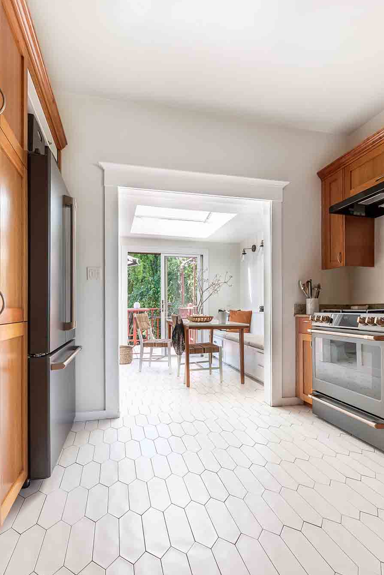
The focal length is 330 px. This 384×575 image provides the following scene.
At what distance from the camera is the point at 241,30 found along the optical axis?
2.01 metres

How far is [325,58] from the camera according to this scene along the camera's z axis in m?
2.24

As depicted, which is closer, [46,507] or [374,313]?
[46,507]

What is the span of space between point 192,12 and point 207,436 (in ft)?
8.76

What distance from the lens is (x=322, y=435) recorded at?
233 centimetres

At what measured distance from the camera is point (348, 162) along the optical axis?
279cm

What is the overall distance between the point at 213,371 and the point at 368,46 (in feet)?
12.4

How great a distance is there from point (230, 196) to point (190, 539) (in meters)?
2.51

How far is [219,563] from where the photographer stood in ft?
3.82

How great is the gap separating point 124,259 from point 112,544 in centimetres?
512

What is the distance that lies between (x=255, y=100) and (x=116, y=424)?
285 centimetres

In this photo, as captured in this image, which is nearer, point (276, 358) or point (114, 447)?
point (114, 447)

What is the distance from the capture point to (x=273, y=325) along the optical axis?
3.01m

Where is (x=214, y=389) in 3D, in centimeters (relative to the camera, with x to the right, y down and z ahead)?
(25, 113, 357)

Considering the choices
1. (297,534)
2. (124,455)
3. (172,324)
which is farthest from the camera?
(172,324)

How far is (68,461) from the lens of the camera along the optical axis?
1967 millimetres

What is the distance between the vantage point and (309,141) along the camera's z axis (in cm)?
316

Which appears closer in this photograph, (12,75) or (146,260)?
(12,75)

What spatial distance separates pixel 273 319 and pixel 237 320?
9.41ft

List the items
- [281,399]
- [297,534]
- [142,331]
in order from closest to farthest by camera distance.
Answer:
1. [297,534]
2. [281,399]
3. [142,331]

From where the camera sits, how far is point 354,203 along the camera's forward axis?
2.58 metres

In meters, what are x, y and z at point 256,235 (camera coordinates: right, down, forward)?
(1.16, -0.92, 5.83)

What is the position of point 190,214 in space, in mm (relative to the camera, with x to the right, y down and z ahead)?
(-17, -1065, 4820)
